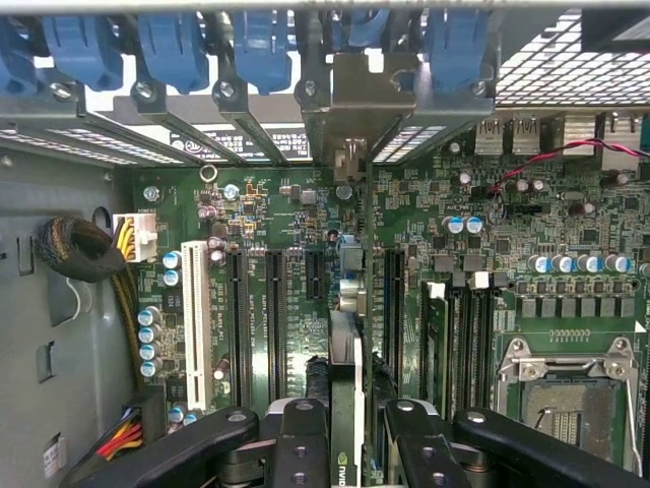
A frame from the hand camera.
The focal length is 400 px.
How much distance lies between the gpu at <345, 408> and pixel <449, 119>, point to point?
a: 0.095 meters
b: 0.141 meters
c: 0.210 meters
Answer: a
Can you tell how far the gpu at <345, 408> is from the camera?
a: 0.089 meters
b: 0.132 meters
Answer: b
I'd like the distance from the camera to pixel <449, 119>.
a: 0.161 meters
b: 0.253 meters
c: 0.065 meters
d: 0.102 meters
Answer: d
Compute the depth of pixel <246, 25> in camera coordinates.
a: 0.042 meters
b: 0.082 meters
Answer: b
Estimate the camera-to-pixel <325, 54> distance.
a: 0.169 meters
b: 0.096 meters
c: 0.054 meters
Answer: b
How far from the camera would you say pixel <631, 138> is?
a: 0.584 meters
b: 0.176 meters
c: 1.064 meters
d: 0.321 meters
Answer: b
